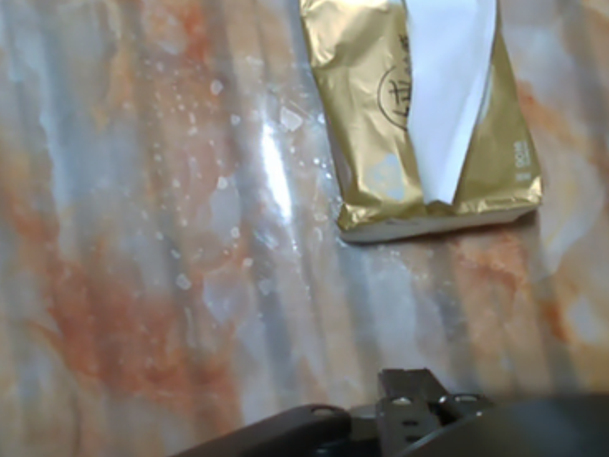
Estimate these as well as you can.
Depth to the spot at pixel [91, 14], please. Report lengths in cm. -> 40.6 cm
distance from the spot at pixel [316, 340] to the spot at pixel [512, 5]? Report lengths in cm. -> 19.9 cm
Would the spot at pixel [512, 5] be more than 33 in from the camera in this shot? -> no
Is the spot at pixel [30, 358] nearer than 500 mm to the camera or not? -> yes
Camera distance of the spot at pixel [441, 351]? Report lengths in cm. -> 38.1 cm
